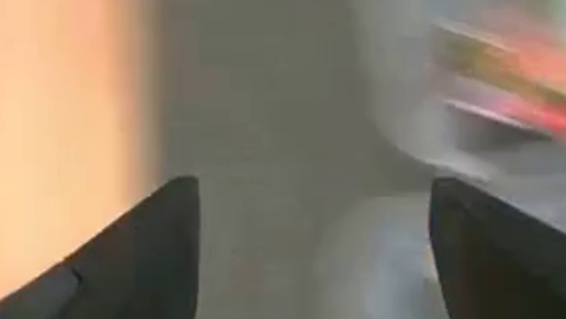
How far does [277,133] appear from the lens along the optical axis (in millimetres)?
312

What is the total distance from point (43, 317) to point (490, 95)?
10.31 inches

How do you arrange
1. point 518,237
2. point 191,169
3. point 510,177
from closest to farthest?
point 518,237 → point 510,177 → point 191,169

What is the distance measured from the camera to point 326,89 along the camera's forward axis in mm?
312

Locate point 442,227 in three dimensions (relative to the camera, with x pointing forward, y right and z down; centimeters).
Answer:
(10.4, 2.5, 1.1)

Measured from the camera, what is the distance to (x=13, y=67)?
0.351 metres

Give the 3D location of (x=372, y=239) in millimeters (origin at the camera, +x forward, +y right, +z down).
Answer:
(293, 39, 35)

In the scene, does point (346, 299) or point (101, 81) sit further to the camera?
point (101, 81)

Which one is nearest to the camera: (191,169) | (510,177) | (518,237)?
(518,237)

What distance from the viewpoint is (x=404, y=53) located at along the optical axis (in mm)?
307

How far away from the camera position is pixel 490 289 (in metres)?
0.089

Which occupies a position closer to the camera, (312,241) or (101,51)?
(312,241)

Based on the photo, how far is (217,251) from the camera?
1.004 ft

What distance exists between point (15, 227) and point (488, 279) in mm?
292

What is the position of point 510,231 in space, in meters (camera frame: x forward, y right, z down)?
(0.088, 0.030, 0.009)

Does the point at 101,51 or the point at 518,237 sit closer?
the point at 518,237

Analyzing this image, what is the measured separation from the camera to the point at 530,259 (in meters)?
0.080

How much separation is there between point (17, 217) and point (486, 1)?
256 mm

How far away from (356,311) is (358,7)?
0.144 m

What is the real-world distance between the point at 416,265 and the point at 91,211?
159 millimetres

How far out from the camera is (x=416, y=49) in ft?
1.003

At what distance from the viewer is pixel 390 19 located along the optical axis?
12.28 inches
